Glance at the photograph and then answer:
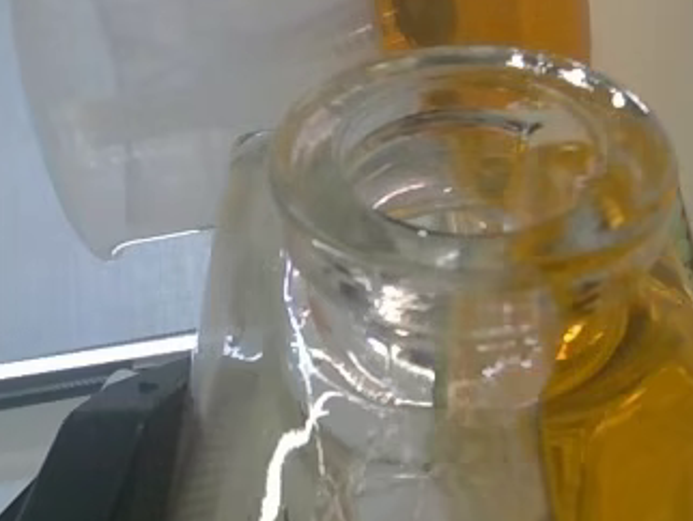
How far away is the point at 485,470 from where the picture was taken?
0.072 m

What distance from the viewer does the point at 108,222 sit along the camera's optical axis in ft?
1.281

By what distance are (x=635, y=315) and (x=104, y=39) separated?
1.089 ft

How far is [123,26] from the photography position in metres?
0.372

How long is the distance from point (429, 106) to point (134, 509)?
0.182ft

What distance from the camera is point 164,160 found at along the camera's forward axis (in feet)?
1.239

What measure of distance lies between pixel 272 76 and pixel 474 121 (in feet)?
0.948

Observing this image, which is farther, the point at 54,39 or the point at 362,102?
the point at 54,39

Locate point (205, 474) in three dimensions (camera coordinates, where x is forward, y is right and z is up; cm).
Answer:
(7.5, -1.3, -1.9)

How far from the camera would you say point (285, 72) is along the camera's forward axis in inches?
14.80

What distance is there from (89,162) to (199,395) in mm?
310

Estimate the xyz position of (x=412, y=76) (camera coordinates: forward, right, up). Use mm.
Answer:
(101, 8, 22)

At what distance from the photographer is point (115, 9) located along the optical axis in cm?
37.4

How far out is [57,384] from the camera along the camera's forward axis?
0.767 meters

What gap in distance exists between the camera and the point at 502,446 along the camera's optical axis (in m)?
0.074

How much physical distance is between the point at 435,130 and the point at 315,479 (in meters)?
0.043

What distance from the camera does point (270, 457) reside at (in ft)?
0.246

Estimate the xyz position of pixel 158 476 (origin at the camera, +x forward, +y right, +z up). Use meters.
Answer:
(0.074, -0.016, -0.019)

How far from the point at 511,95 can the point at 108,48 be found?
0.304 meters
